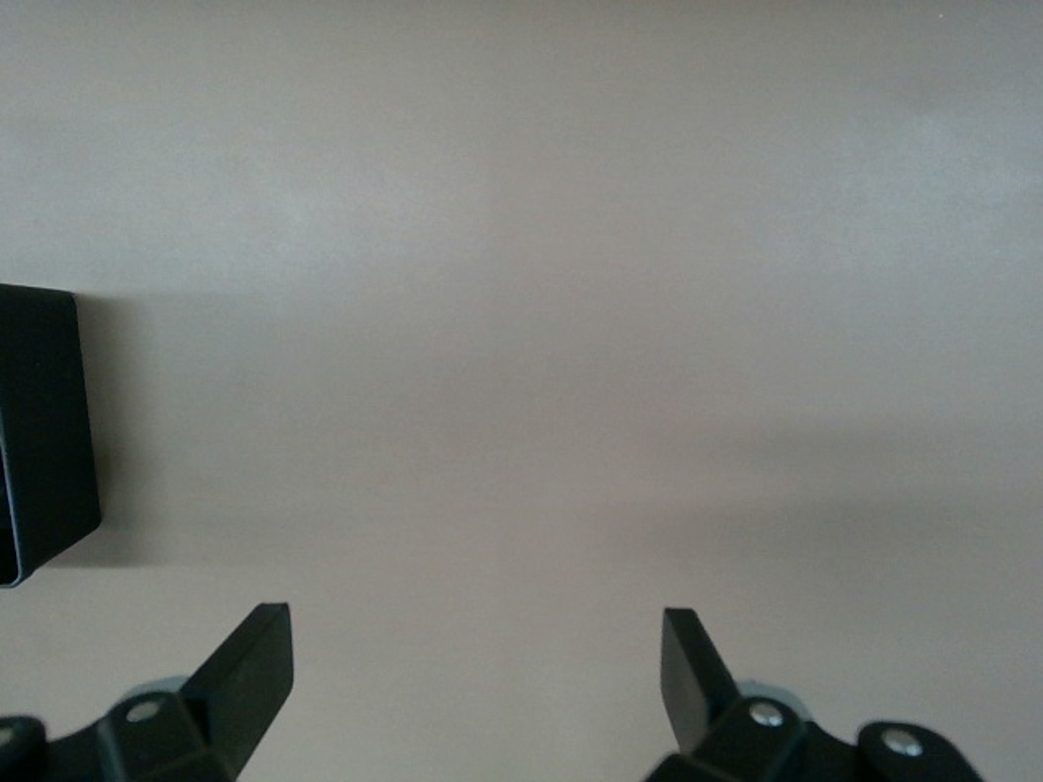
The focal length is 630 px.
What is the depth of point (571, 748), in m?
0.60
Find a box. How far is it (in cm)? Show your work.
Position in the image: (43, 434)
Edges: (50, 290), (50, 561)
Apparent span = 561 - 290 = 271 px
Actual span ≈ 22.3 cm
Distance from the camera = focal length × actual span / apparent span = 630 × 22.3 / 271 = 51.8 cm
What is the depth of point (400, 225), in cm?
53.2
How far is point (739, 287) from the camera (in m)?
0.53
